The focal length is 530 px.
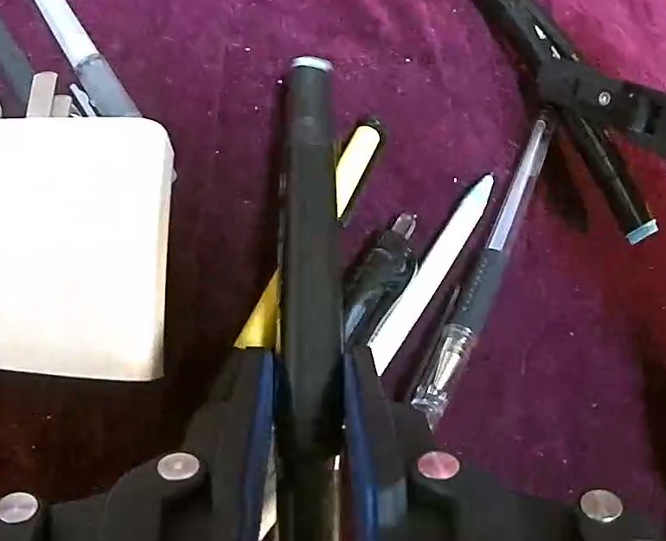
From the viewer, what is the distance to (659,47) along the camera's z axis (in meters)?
0.297

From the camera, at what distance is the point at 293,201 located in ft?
0.448

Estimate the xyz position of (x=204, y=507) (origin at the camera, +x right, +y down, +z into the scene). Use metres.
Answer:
(-0.019, 0.036, 0.073)

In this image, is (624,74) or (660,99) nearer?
(660,99)

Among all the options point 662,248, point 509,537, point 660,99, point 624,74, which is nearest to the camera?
point 509,537

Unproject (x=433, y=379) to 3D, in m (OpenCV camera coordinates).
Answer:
(0.029, 0.032, 0.149)

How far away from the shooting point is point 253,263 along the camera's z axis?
0.147 m

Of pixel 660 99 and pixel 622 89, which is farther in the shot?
pixel 622 89

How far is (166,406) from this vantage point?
0.415 feet

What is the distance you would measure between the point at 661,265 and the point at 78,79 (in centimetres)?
25.0

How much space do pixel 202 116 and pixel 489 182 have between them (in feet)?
0.338

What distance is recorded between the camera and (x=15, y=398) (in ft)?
0.368

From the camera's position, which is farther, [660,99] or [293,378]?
[660,99]

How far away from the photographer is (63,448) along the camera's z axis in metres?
0.113

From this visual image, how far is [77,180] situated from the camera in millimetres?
102

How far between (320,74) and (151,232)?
0.081m

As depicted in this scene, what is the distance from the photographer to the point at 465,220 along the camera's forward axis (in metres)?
0.174

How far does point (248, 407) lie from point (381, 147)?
0.109 meters

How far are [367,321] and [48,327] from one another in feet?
0.271

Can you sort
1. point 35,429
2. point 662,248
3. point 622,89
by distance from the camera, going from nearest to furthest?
point 35,429 < point 622,89 < point 662,248

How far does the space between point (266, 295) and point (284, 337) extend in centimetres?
1.9

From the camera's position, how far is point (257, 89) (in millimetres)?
166

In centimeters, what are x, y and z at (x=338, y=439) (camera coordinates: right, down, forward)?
(0.1, 3.7, 11.3)
